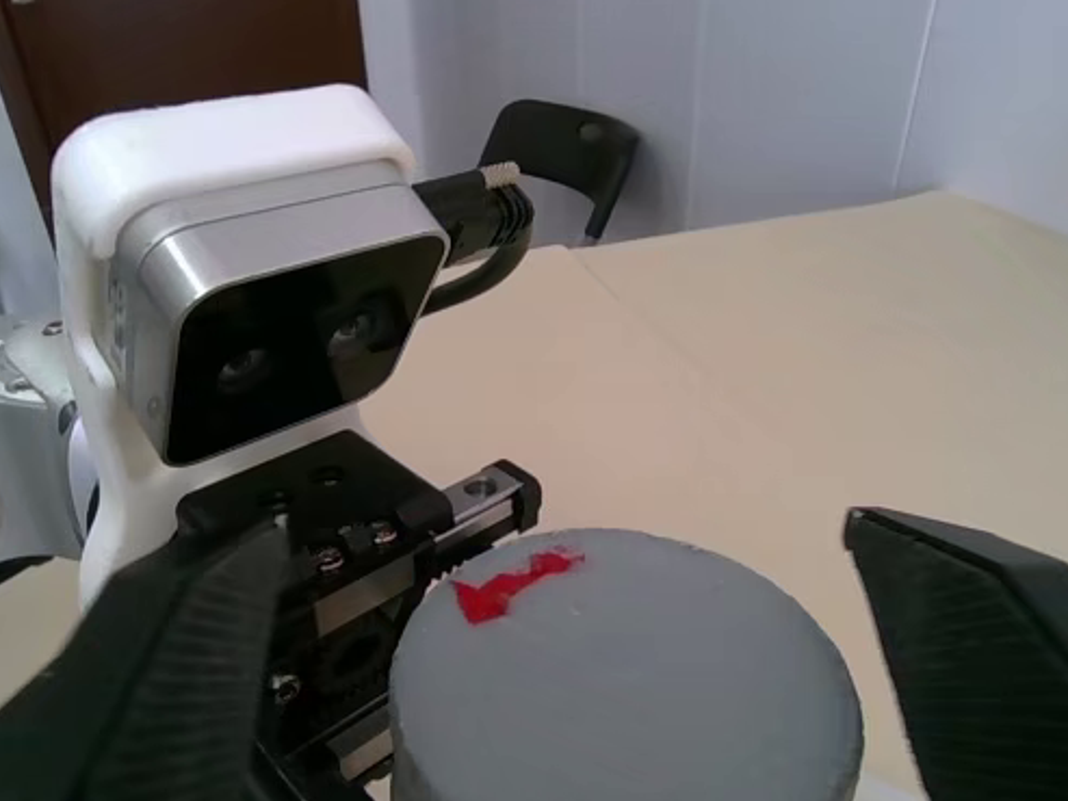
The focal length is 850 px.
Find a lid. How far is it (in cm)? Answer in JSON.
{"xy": [622, 704], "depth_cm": 8.0}
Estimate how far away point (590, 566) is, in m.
0.097
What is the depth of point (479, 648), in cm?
8.7
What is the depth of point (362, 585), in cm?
13.0
